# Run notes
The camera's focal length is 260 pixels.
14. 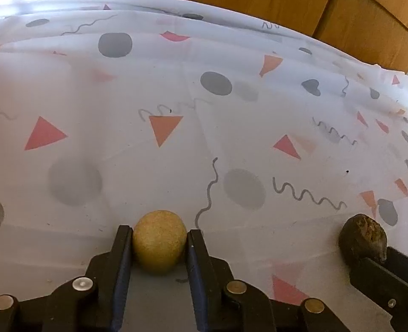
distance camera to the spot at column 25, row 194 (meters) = 0.11
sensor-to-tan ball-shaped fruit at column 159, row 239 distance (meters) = 0.10
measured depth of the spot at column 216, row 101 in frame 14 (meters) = 0.22
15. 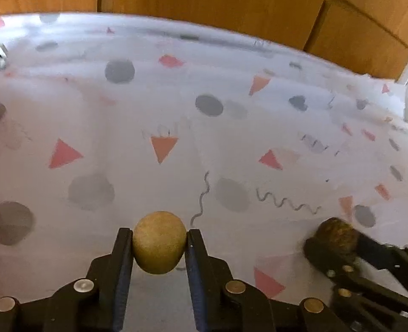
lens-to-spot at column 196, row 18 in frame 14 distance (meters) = 0.34
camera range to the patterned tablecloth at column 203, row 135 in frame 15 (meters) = 0.24
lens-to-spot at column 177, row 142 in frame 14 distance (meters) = 0.17
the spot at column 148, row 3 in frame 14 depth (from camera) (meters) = 0.30
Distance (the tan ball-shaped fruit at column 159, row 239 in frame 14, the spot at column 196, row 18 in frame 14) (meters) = 0.35
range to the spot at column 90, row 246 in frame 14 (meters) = 0.11
